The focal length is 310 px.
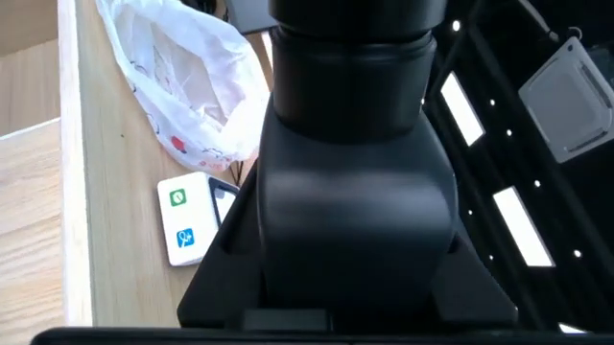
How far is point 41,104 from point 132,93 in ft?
2.27

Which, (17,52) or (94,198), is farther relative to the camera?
(17,52)

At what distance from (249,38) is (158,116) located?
46.4 centimetres

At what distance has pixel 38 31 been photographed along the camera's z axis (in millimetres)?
901

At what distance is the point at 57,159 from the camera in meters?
0.25

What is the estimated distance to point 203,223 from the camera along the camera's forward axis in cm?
34.0

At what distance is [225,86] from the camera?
59.0 centimetres

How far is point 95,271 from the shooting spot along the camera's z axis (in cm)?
25.5

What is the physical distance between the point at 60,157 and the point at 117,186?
0.06m

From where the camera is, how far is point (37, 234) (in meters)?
0.22

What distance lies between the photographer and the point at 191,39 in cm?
55.3

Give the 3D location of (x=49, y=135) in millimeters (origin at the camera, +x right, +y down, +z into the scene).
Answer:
(-209, -30, 254)

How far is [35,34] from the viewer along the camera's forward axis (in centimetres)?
90.3

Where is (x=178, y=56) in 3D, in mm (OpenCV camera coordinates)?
(-230, -209, 564)

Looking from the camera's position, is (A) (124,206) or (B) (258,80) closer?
(A) (124,206)

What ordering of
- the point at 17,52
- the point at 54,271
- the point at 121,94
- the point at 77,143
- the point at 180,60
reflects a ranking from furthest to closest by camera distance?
the point at 17,52 > the point at 180,60 > the point at 121,94 > the point at 77,143 > the point at 54,271

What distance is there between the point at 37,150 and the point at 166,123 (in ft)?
0.55

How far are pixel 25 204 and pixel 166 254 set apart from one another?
0.511 feet

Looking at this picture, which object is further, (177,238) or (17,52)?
(17,52)

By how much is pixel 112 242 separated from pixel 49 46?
3.157ft

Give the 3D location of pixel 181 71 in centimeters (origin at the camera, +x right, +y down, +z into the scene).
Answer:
(-22.9, -18.5, 57.5)

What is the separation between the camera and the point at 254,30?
2.467 ft

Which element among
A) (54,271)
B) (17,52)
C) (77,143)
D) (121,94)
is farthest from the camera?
(17,52)
